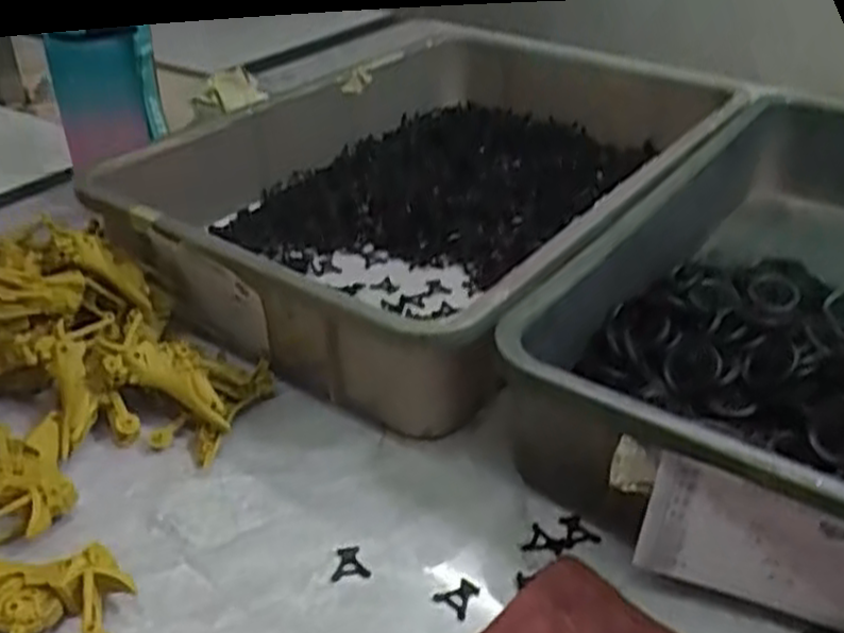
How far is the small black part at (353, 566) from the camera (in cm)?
46.1
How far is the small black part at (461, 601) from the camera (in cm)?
44.3
